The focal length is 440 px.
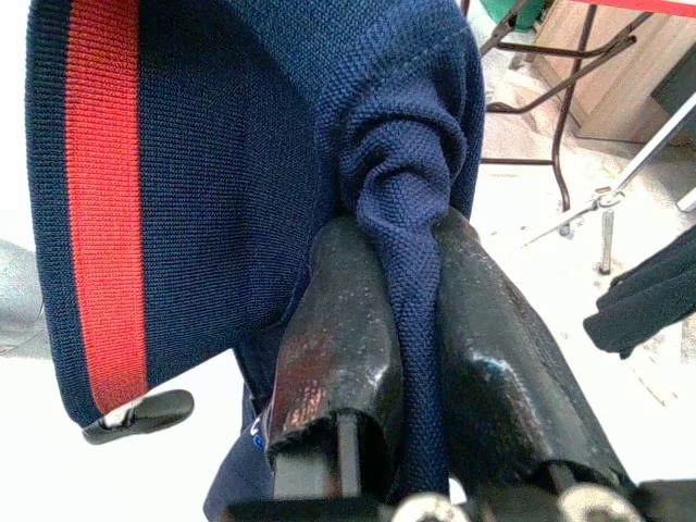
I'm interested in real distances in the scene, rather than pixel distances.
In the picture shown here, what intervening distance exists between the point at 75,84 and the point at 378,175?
65 mm

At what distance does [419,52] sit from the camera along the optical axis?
0.070 meters

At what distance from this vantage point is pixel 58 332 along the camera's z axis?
0.331 feet

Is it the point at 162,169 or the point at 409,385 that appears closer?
the point at 409,385

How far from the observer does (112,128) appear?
0.092 meters

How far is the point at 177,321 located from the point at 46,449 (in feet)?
2.623

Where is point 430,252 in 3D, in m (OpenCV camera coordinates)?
(0.012, -0.001, 0.065)

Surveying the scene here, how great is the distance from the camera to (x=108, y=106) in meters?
0.090

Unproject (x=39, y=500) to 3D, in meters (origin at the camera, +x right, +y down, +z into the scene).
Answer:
(-0.470, 0.367, 0.664)

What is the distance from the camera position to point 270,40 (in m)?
0.083

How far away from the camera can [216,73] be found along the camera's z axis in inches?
3.80

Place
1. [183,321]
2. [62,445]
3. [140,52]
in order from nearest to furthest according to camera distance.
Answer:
[140,52]
[183,321]
[62,445]

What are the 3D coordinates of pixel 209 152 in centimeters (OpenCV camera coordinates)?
(-3.3, -2.5, 10.4)

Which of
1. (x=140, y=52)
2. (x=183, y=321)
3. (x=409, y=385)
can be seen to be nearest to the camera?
(x=409, y=385)

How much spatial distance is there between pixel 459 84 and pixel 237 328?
85 mm

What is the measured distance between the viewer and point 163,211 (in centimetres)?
10.2

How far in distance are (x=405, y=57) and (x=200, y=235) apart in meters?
0.065

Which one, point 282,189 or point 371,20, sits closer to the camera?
point 371,20

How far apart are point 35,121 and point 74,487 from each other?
2.629ft

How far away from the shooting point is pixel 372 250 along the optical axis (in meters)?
0.068

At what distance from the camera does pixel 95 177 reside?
0.093 m

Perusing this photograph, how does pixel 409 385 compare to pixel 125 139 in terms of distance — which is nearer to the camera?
pixel 409 385
